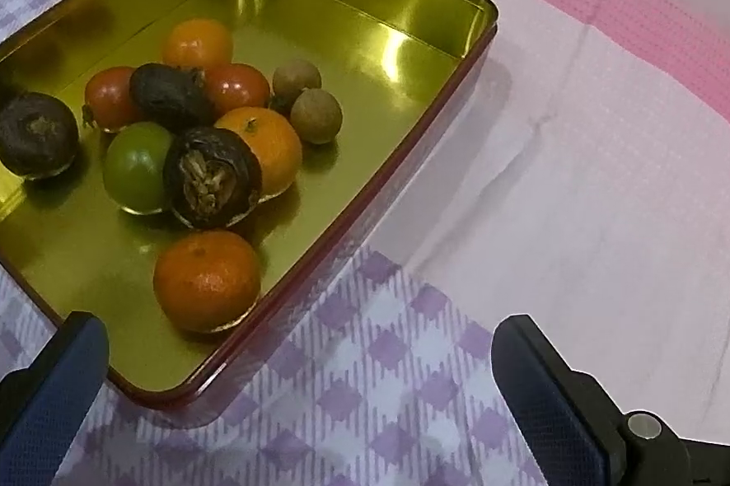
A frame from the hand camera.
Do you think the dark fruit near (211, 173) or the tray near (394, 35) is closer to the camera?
dark fruit
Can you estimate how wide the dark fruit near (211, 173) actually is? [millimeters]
35
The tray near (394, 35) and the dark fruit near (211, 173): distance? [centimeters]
16.4
